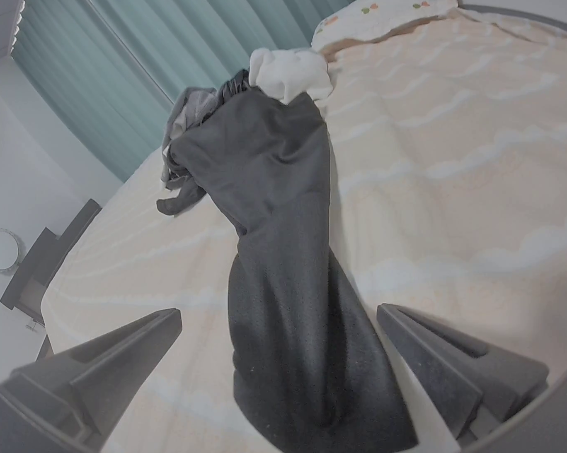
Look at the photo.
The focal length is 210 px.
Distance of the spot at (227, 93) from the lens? Looks like 14.7 inches.
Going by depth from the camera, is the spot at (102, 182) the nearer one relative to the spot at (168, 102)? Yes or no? No.
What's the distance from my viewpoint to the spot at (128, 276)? It's about 11.3 inches away.
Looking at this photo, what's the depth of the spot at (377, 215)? The camera is 5.2 inches from the spot at (377, 215).
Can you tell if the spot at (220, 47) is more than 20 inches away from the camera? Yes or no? Yes.
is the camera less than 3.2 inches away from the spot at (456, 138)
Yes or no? No.
